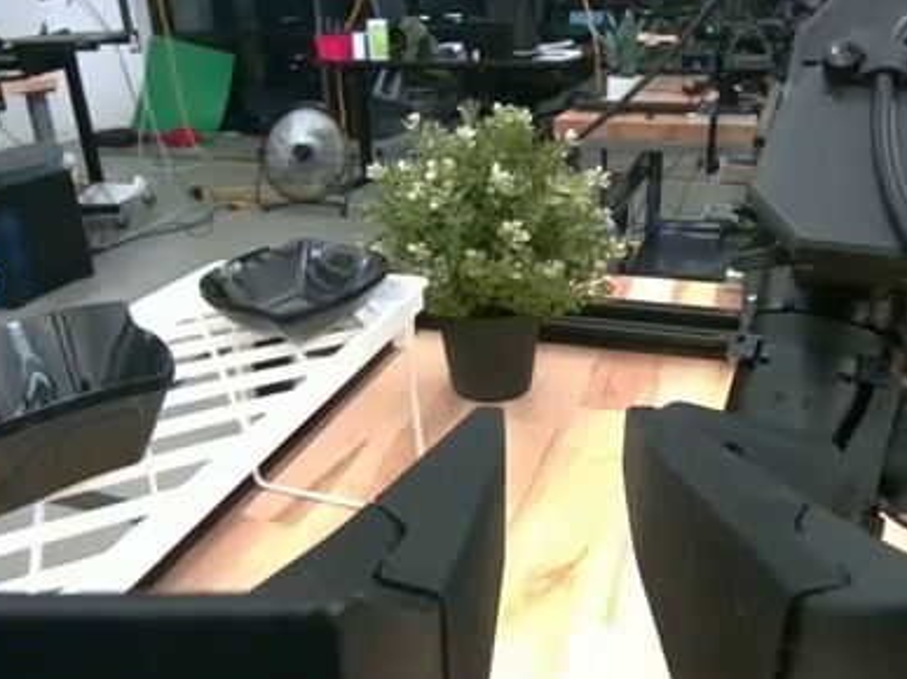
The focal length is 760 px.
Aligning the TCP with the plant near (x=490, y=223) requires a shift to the left.
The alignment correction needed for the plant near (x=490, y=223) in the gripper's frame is 2 cm to the left and 6 cm down.
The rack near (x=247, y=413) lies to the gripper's left.
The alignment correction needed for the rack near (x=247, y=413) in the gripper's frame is 11 cm to the left and 8 cm down.
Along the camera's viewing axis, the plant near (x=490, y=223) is 51 cm out.
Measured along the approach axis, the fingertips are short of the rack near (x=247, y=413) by 16 cm.
